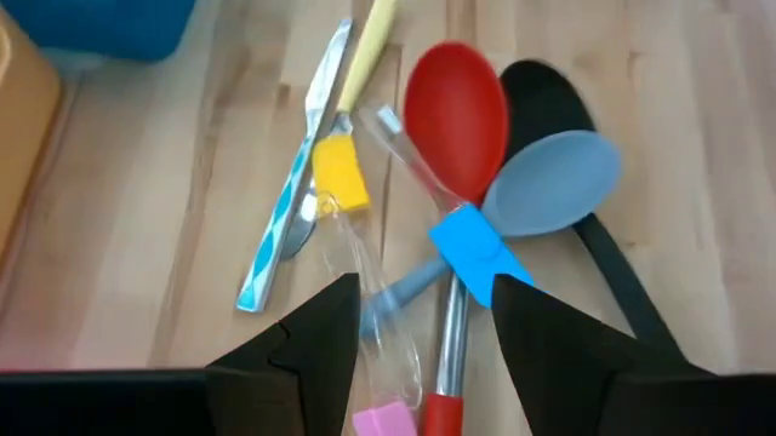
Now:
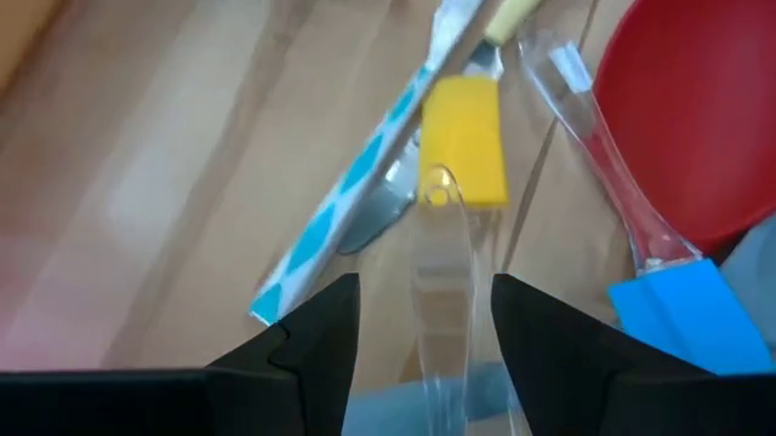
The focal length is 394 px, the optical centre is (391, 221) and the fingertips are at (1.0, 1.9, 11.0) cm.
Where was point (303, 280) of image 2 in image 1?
[265, 280]
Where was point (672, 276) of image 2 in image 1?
[458, 218]
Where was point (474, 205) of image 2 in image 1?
[349, 209]
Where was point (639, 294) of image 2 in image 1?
[445, 234]
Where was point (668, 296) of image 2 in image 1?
[459, 231]
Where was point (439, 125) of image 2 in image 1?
[323, 170]
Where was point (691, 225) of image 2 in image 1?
[465, 190]
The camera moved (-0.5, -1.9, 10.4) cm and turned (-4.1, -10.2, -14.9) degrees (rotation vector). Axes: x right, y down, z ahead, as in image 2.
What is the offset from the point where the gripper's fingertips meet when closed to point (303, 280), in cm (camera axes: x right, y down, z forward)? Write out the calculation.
In image 1: (265, 280)
Lens distortion: small
Without the rotation = (265, 280) rotated by (4.1, 10.2, 14.9) degrees = (332, 226)
Disparity in y = 226 − 280 = -54 px
Pixels from centre = 226 − 221 = 5 px
Depth = (focal length × move down − pixels from centre × move ahead) ÷ disparity = (394 × (-1.9) − 5 × 10.4) ÷ (-54) = (-748.6 − 52) ÷ (-54) = -800.6 ÷ (-54) = 14.8 cm
Right of the camera = (x − centre x) × depth ÷ focal length = (303 − 391) × 14.8 ÷ 394 = -3.3 cm
Down from the camera = (y − centre y) × depth ÷ focal length = (280 − 221) × 14.8 ÷ 394 = 2.2 cm
Offset = (right, down, depth) − fingertips = (-3.3, 2.2, 14.8) − (1.0, 1.9, 11.0) = (-4.3, 0.3, 3.8) cm
Between the fingers? no
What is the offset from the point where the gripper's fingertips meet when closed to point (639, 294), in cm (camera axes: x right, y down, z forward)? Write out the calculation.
In image 1: (445, 234)
Lens distortion: small
Without the rotation = (445, 234) rotated by (4.1, 10.2, 14.9) degrees = (516, 229)
Disparity in x = 516 − 639 = -123 px
Pixels from centre = 516 − 391 = 125 px
Depth = (focal length × move right − pixels from centre × move ahead) ÷ disparity = (394 × (-0.5) − 125 × 10.4) ÷ (-123) = (-197 − 1300) ÷ (-123) = -1497 ÷ (-123) = 12.2 cm
Right of the camera = (x − centre x) × depth ÷ focal length = (639 − 391) × 12.2 ÷ 394 = 7.7 cm
Down from the camera = (y − centre y) × depth ÷ focal length = (294 − 221) × 12.2 ÷ 394 = 2.3 cm
Offset = (right, down, depth) − fingertips = (7.7, 2.3, 12.2) − (1.0, 1.9, 11.0) = (6.7, 0.4, 1.2) cm
Between the fingers? no
